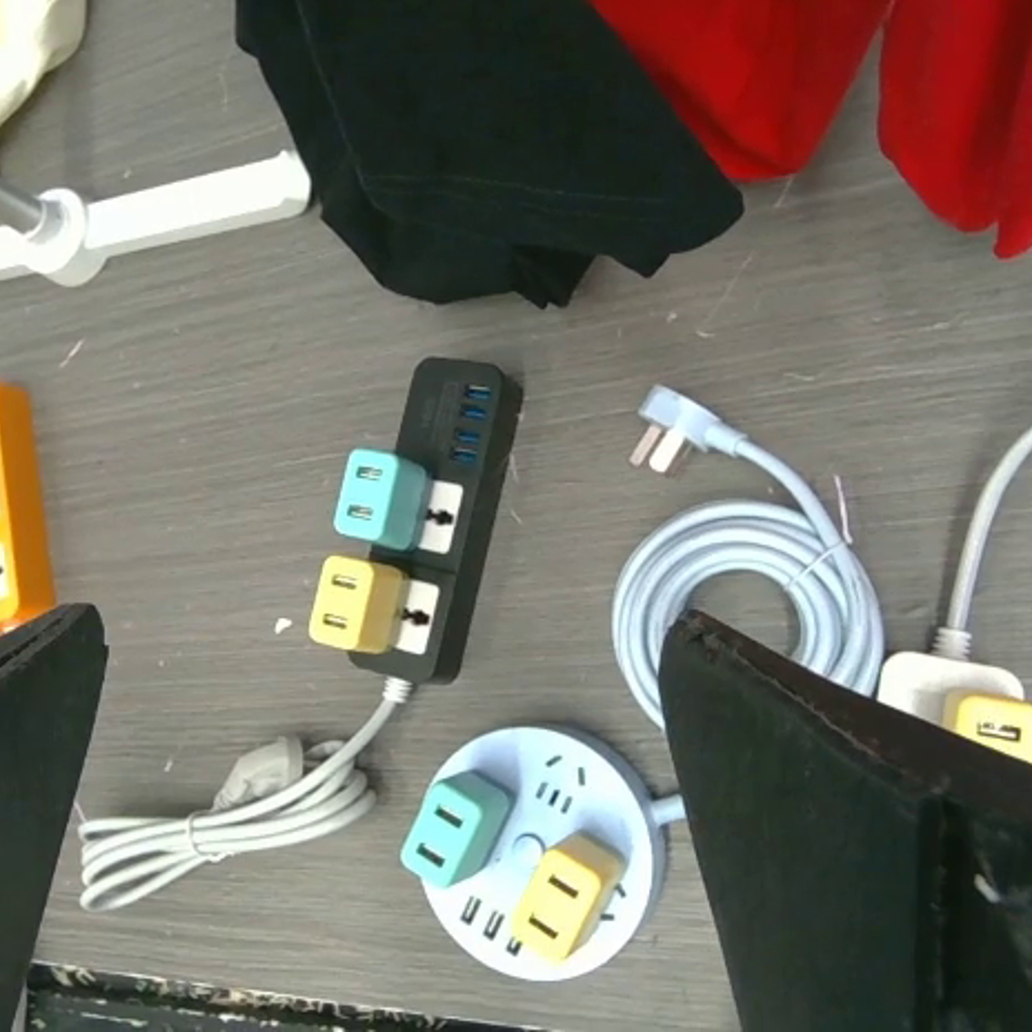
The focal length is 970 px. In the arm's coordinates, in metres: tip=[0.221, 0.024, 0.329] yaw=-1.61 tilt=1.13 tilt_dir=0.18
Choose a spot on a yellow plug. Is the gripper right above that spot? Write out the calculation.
Yellow plug: at (579, 870)
Where the gripper would land: (678, 679)
Gap right in the picture ≈ -0.031 m
Gap up in the picture ≈ -0.073 m
Picture right, in the arm's axes = (cos(yaw), sin(yaw)) = (cos(-1.61), sin(-1.61)) = (-0.039, -0.999)
Picture up, in the arm's axes = (-sin(yaw), cos(yaw)) = (0.999, -0.039)
Move = gap right × picture right + gap up × picture up = -0.031 × (-0.039, -0.999) + (-0.073) × (0.999, -0.039) = (-0.072, 0.034) m
Goal = tip + move = (0.221, 0.024) + (-0.072, 0.034) = (0.149, 0.058) m
Length of the move = √((-0.072)² + 0.034²) = 0.080 m
Lined up (within 0.02 m)? 0.080 ≥ 0.02, so no
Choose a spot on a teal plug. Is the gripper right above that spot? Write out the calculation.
Teal plug: at (465, 804)
Where the gripper would land: (678, 679)
Gap right in the picture ≈ -0.077 m
Gap up in the picture ≈ -0.050 m
Picture right, in the arm's axes = (cos(yaw), sin(yaw)) = (cos(-1.61), sin(-1.61)) = (-0.039, -0.999)
Picture up, in the arm's axes = (-sin(yaw), cos(yaw)) = (0.999, -0.039)
Move = gap right × picture right + gap up × picture up = -0.077 × (-0.039, -0.999) + (-0.050) × (0.999, -0.039) = (-0.047, 0.079) m
Goal = tip + move = (0.221, 0.024) + (-0.047, 0.079) = (0.174, 0.103) m
Length of the move = √((-0.047)² + 0.079²) = 0.092 m
Lined up (within 0.02 m)? 0.092 ≥ 0.02, so no
